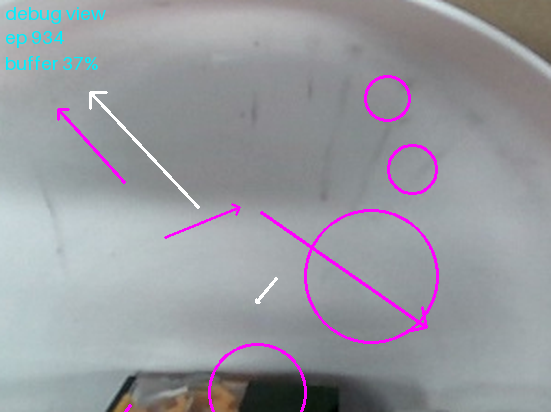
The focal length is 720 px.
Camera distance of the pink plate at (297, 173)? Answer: Approx. 139mm
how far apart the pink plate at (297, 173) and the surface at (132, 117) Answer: Approx. 32mm
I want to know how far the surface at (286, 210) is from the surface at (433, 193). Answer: Approx. 29mm
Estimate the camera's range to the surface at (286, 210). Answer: Approx. 141mm
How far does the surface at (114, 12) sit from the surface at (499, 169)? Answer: Approx. 76mm
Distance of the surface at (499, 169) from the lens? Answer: Approx. 136mm
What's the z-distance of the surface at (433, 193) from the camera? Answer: Approx. 139mm
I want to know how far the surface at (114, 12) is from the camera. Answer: Approx. 122mm
